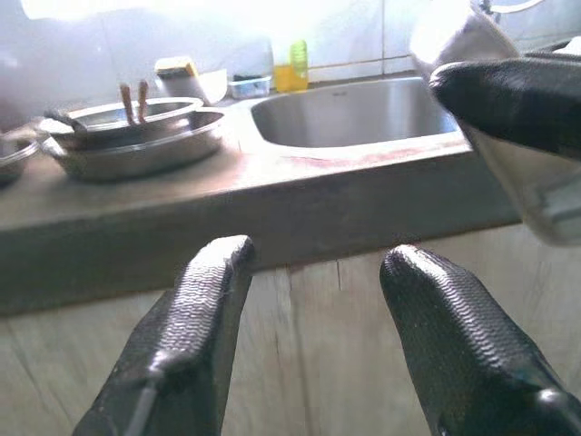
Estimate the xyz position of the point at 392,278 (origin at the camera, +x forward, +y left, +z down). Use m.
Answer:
(0.096, -0.026, 0.016)

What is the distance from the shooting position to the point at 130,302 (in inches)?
13.33

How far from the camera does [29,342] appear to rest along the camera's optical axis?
343 mm

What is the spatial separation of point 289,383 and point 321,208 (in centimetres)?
23.3

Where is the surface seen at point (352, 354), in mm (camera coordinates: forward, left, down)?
(420, -67, 158)

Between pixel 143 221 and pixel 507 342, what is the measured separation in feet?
0.897

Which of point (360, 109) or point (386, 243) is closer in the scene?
point (386, 243)

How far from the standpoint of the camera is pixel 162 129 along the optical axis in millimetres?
339

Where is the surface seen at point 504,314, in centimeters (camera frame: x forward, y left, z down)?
(6.7, -3.8, 1.8)

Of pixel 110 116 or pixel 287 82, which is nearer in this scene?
pixel 110 116

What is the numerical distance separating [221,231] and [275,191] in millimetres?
55

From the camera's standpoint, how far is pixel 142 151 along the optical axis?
12.69 inches

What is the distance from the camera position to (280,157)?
349 mm

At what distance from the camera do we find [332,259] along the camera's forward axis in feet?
1.152

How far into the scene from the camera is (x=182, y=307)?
6.5cm

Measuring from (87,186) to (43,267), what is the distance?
0.085 meters

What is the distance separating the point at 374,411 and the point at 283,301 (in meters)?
0.230

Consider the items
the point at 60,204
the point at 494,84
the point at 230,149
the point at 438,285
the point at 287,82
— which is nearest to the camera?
the point at 438,285

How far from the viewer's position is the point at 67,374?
1.211 ft

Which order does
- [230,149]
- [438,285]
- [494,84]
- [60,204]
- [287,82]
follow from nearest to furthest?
[438,285] → [494,84] → [60,204] → [230,149] → [287,82]

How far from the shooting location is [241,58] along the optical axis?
747 mm

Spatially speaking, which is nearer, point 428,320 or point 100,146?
point 428,320
